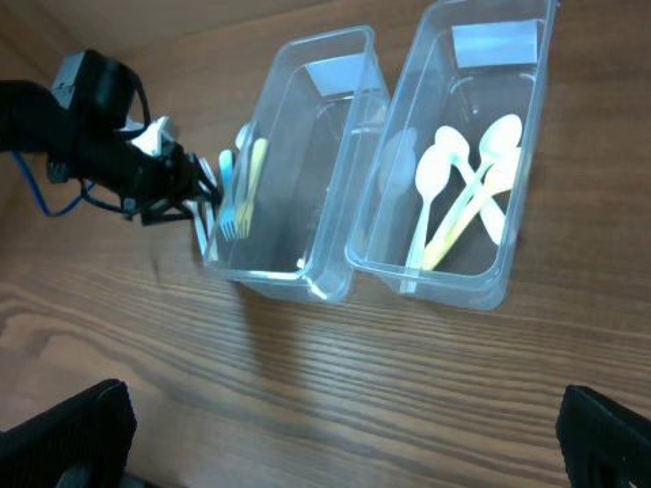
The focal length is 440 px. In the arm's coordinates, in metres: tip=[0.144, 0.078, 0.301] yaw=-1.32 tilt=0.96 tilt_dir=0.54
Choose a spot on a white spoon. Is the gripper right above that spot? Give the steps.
White spoon: at (449, 137)
Going straight down, the gripper lands at: (490, 454)
Gap right in the image ≈ 0.001 m
Gap up in the image ≈ 0.318 m
Image right, in the arm's axes = (cos(yaw), sin(yaw)) = (cos(-1.32), sin(-1.32)) = (0.248, -0.969)
Image up, in the arm's axes = (-sin(yaw), cos(yaw)) = (0.969, 0.248)
Move = gap right × image right + gap up × image up = 0.001 × (0.248, -0.969) + 0.318 × (0.969, 0.248) = (0.308, 0.078) m
Target = tip + move = (0.144, 0.078) + (0.308, 0.078) = (0.452, 0.156) m
Distance to move = √(0.308² + 0.078²) = 0.318 m
Lined up (within 0.02 m)? 0.318 ≥ 0.02, so no
